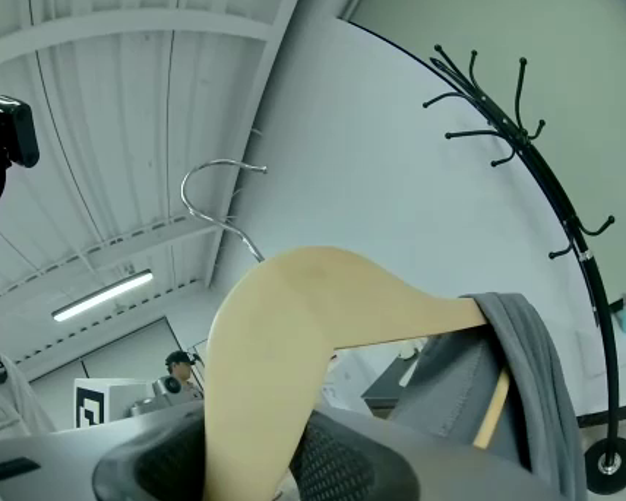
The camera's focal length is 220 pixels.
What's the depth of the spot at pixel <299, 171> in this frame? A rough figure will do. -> 161 centimetres
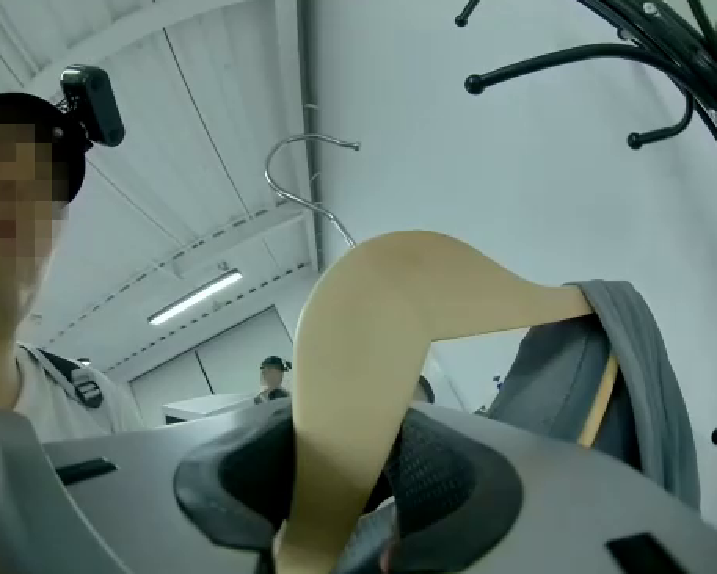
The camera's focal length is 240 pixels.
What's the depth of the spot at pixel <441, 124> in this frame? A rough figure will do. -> 64 centimetres
